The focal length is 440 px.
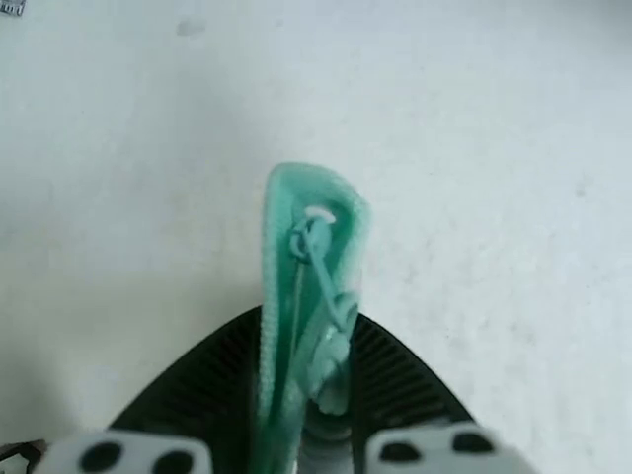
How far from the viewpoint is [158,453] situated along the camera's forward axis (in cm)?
7.3

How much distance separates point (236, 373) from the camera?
3.93 inches

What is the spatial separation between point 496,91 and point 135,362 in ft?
1.064

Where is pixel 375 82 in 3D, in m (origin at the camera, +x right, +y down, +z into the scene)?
(0.038, -0.117, 0.336)

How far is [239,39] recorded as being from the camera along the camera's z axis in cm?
34.3

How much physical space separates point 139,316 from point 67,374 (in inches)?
2.45

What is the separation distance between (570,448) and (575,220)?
15.3 cm

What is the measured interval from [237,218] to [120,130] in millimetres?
112

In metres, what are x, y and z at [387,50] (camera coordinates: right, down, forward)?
(0.048, -0.142, 0.339)

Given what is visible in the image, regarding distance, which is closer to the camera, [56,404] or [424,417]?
[424,417]

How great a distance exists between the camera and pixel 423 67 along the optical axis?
0.336m

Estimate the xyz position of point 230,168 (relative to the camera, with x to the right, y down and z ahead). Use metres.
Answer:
(-0.069, -0.051, 0.326)

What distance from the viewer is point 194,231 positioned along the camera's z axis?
32.0cm

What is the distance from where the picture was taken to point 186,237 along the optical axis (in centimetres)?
32.0

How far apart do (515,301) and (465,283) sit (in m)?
0.035

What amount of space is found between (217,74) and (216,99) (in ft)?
0.065

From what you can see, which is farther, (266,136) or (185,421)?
(266,136)

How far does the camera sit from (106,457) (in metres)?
0.072

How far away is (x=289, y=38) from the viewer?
1.124 ft

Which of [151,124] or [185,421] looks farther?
[151,124]

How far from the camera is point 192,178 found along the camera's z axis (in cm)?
32.5
